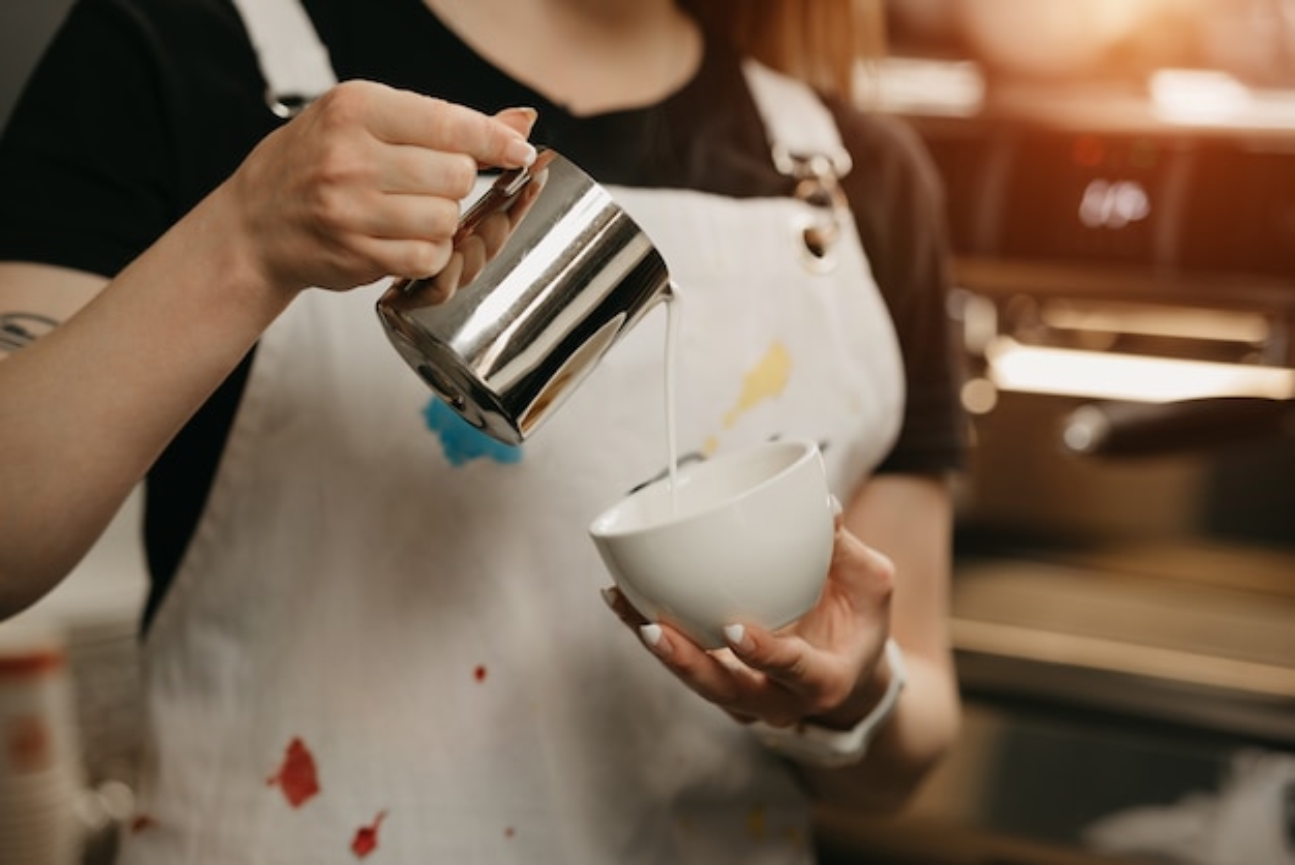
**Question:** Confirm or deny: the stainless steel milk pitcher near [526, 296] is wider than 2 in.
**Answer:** Yes

